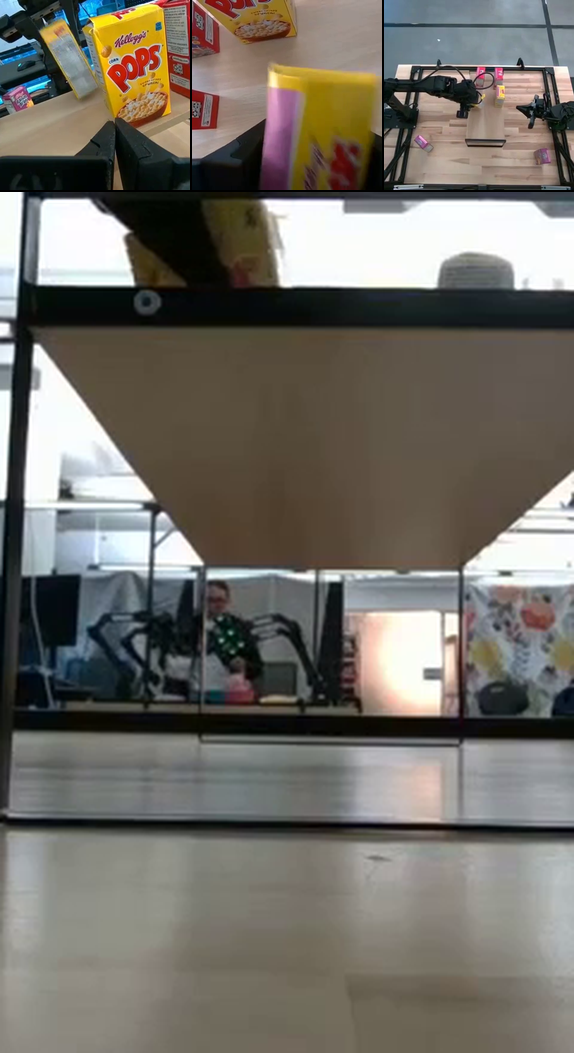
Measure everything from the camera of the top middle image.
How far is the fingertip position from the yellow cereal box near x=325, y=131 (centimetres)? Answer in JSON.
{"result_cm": 4.8}
